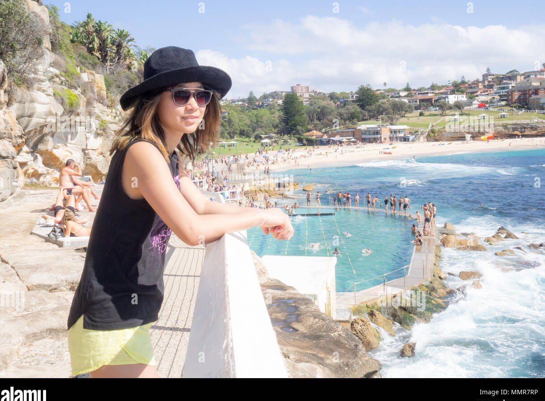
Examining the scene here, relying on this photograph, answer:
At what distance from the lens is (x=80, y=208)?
38.0 ft

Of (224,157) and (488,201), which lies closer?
(488,201)

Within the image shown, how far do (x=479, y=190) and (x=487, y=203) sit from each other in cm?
743

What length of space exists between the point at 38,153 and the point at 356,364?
58.2 ft

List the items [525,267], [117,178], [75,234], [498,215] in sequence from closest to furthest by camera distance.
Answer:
[117,178] < [75,234] < [525,267] < [498,215]

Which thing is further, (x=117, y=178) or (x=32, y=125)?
(x=32, y=125)

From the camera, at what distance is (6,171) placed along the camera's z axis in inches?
459

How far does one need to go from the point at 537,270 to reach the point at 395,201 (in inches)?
549

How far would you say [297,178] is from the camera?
52.5 meters

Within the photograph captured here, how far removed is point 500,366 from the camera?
465 inches

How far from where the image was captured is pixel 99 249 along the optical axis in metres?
1.37

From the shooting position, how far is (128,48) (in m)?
39.7

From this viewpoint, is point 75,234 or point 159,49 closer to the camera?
point 159,49

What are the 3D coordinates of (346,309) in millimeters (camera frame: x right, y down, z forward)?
(2264, 3360, 13609)

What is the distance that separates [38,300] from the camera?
4.09 meters

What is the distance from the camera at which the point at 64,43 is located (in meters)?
22.6

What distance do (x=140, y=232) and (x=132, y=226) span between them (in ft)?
0.10

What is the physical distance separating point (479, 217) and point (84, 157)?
87.0ft

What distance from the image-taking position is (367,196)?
32.5 m

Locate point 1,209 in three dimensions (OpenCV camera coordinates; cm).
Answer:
(-675, 22, 1096)

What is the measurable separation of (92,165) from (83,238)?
17.1 m

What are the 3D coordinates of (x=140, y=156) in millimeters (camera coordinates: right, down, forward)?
(-389, -131, 1303)

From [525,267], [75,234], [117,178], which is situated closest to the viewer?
[117,178]
